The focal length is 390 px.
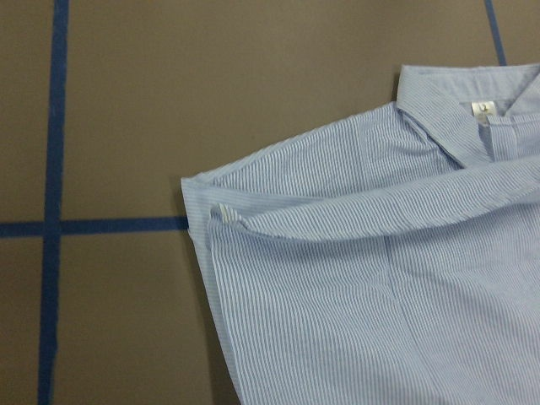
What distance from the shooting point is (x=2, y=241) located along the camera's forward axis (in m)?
0.235

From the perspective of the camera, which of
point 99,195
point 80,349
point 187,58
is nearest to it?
point 80,349

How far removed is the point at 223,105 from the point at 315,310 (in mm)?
162

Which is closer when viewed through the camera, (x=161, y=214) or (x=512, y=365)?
(x=161, y=214)

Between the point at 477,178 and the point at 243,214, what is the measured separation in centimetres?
20.0

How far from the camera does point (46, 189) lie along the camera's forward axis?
249mm

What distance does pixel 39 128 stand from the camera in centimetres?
25.7

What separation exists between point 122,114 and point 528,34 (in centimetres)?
41.2

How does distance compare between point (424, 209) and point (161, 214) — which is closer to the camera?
point (161, 214)

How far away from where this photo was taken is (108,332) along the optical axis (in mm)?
240

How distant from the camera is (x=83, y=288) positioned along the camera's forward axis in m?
0.242

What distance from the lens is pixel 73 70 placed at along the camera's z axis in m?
0.271

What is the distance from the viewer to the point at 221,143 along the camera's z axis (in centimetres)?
28.7

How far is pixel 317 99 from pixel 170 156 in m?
0.127

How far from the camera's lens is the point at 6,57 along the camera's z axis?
0.858 feet

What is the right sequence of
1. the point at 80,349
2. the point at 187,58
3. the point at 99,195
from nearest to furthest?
1. the point at 80,349
2. the point at 99,195
3. the point at 187,58

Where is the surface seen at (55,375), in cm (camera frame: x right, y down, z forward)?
(-12.6, 10.0, 22.8)

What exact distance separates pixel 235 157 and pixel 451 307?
19.9 centimetres

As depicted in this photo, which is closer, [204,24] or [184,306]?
[184,306]

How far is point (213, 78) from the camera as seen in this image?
29.8 cm

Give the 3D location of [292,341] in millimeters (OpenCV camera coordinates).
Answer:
(14, 88, 252)

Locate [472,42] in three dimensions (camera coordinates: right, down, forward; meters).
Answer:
(0.198, -0.158, 0.382)

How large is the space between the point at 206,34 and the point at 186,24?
0.63 inches
